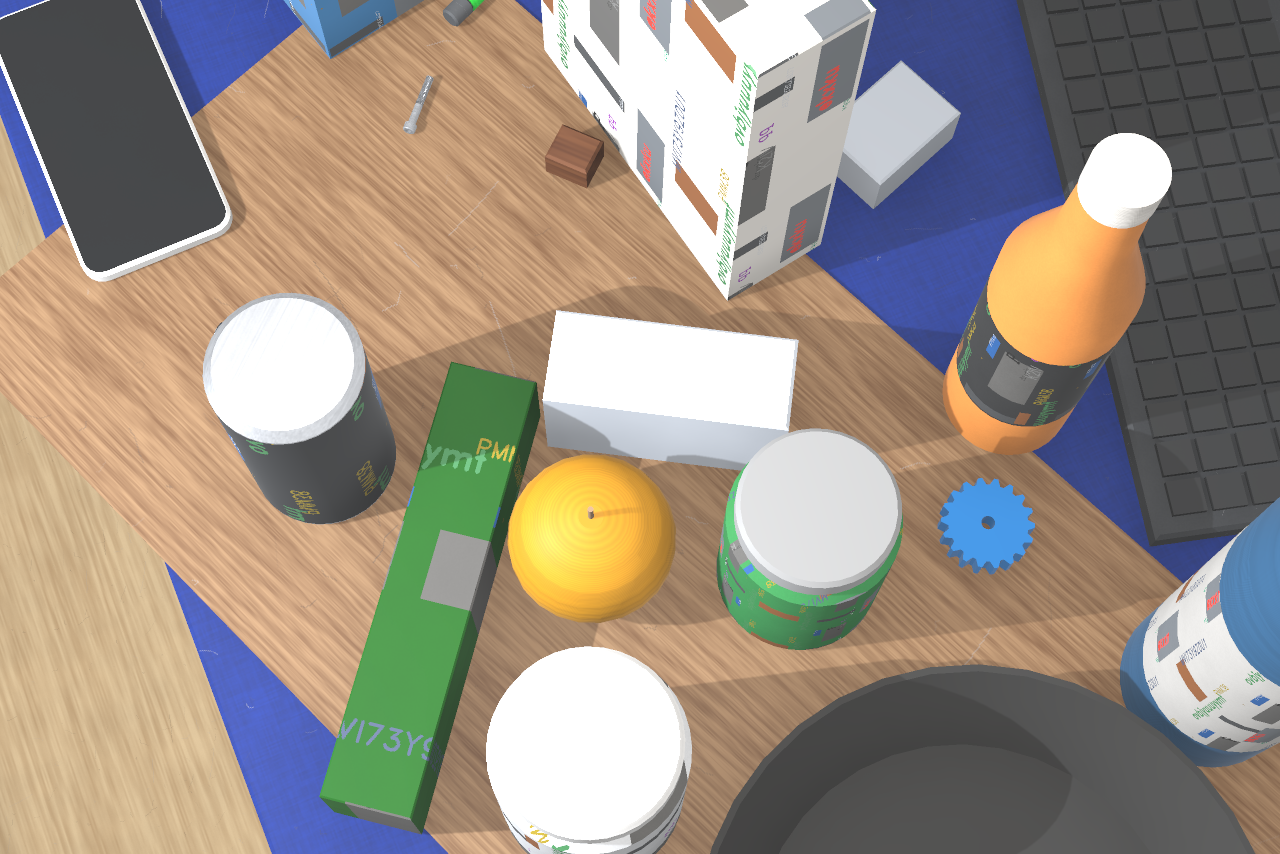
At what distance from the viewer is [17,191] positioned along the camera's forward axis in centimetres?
184.5

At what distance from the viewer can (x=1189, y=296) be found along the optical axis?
897 millimetres

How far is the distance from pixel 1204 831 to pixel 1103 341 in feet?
0.704

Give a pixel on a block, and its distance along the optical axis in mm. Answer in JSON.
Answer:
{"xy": [666, 390], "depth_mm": 825}

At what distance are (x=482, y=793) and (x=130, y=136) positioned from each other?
1.200 ft

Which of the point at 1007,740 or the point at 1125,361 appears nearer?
the point at 1007,740

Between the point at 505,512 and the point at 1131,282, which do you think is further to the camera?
the point at 505,512

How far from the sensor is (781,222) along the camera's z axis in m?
0.860

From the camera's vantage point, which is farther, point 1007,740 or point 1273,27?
point 1273,27

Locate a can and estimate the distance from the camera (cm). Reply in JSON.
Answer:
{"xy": [301, 406], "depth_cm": 76.0}

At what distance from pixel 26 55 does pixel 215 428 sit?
0.725ft

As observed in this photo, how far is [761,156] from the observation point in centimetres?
77.8

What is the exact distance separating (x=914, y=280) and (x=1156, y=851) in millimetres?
288

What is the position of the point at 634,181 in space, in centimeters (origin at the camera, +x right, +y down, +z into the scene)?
(-0.3, -12.1, 93.1)

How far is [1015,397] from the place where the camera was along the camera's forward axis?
81.9 centimetres

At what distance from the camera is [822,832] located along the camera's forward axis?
32.39 inches

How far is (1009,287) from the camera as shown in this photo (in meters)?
0.757

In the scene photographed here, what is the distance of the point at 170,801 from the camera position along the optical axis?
165.1 cm

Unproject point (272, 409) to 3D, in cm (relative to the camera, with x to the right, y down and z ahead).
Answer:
(-14.8, -0.7, 76.0)
